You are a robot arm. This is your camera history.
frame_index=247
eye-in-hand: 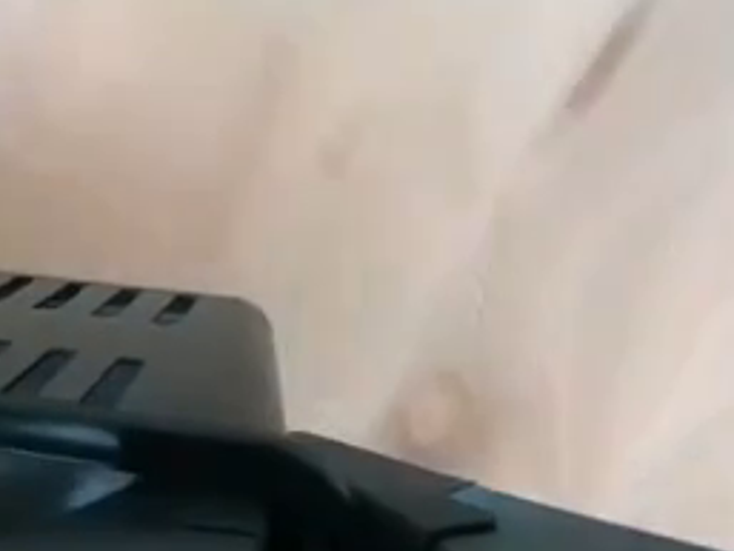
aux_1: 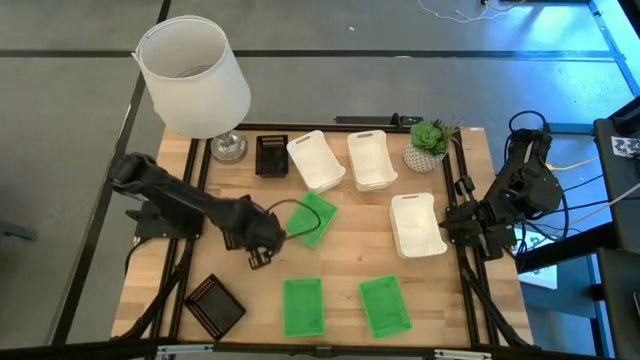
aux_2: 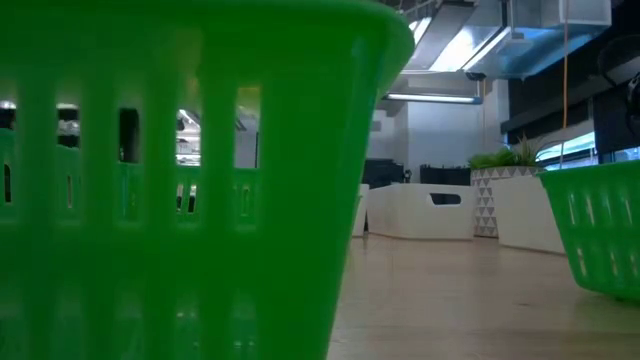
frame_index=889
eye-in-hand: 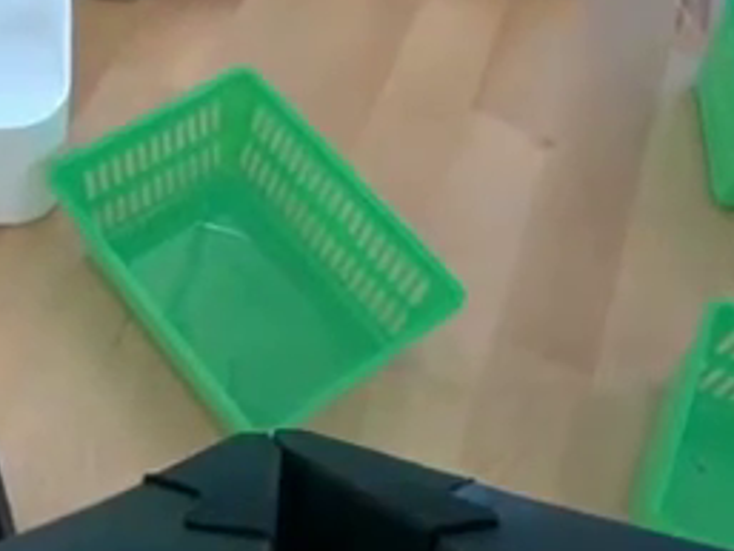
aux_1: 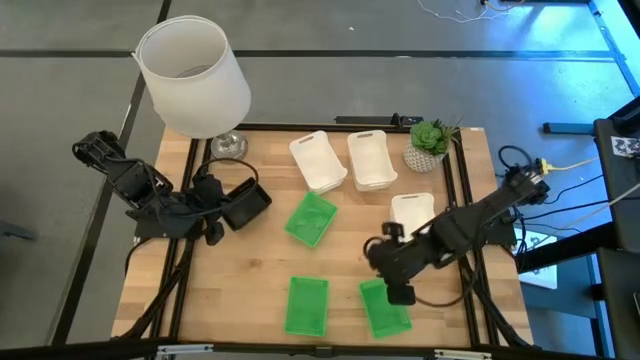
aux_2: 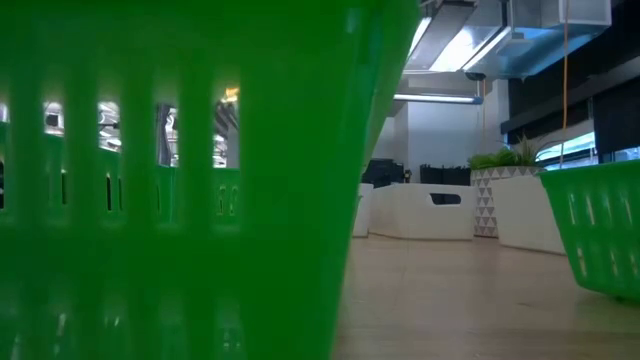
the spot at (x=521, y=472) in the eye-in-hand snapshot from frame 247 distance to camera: 20.8 cm.
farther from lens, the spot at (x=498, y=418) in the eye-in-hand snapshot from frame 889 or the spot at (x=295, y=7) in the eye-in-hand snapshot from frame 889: The spot at (x=295, y=7) in the eye-in-hand snapshot from frame 889.
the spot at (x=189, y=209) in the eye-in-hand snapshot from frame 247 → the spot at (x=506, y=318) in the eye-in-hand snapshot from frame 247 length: 6.9 cm.
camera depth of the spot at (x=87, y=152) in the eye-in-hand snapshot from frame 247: 17.8 cm.
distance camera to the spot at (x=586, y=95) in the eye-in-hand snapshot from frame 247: 19.0 cm.
